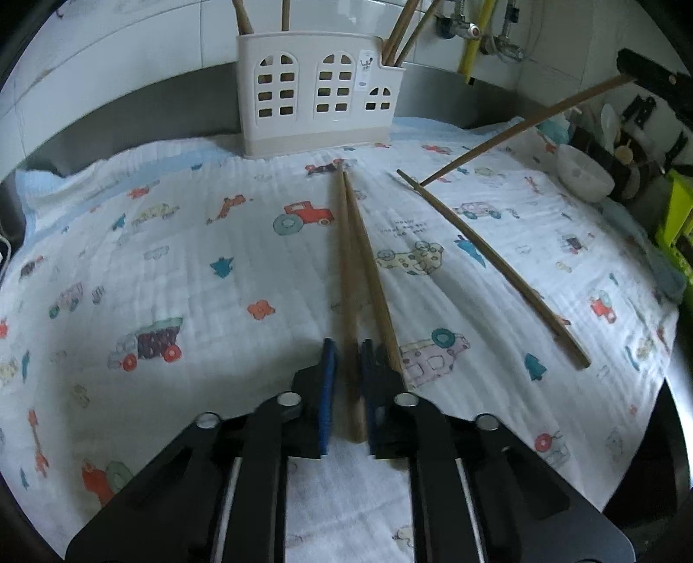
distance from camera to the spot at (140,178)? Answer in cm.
22.9 cm.

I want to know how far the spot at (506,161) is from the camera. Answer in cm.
33.7 cm.

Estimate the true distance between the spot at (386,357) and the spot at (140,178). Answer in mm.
328 mm.

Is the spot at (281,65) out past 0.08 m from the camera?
Yes.

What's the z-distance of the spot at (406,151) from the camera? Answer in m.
0.300 m.

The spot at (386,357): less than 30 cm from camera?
Yes.

